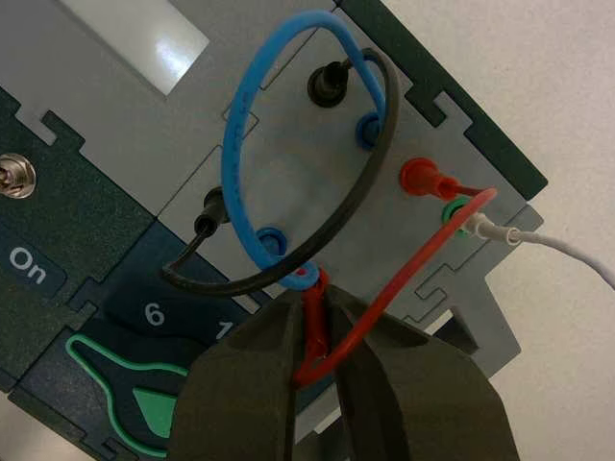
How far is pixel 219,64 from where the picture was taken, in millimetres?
Around 141 millimetres.
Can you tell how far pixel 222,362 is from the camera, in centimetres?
Close to 8.2 centimetres.
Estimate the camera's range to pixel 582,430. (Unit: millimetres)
Its depth is about 293 millimetres.
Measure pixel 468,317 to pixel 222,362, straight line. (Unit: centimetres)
It comes to 12.0 centimetres.
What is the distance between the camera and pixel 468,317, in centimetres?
It's about 16.9 centimetres away.
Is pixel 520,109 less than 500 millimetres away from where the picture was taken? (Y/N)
Y
